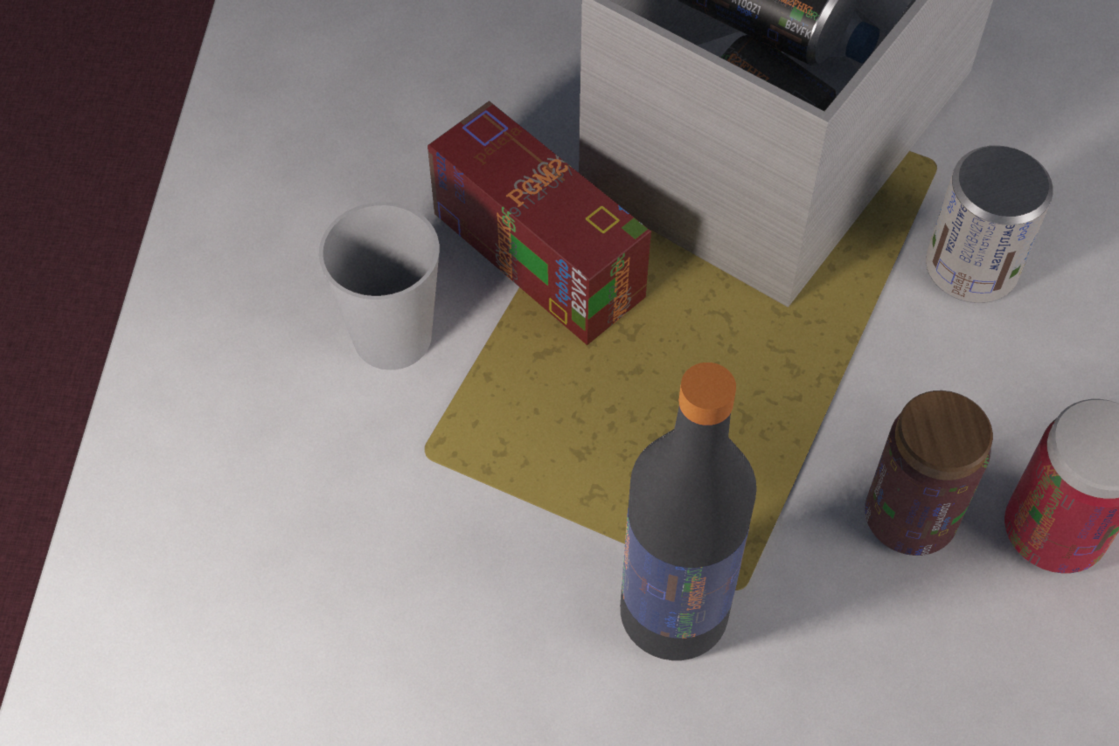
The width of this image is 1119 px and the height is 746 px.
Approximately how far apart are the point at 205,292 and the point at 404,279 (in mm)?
165

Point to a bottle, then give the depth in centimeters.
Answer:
(687,524), 96.4 centimeters

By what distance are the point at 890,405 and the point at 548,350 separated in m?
0.262

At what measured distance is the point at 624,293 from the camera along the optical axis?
125.1cm

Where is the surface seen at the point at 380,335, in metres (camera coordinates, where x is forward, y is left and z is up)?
(1.202, 0.131, 0.027)

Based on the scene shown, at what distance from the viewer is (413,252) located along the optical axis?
4.018ft

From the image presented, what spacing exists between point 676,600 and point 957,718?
0.224 m

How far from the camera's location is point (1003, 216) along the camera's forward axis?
3.924 feet

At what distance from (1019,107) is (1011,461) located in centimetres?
34.6

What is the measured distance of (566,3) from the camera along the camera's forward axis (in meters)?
1.457

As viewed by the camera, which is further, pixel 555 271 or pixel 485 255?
pixel 485 255

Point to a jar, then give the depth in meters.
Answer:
[928, 472], 1.073 meters

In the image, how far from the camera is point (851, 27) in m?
1.285

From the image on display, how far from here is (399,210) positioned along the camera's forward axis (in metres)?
1.196

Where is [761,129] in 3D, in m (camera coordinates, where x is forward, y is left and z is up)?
(1.144, -0.141, 0.169)

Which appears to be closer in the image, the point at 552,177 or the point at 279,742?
the point at 279,742

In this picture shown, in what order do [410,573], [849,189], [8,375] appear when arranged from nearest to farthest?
[410,573]
[849,189]
[8,375]

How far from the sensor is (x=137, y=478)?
47.46 inches

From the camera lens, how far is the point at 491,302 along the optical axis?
4.226ft
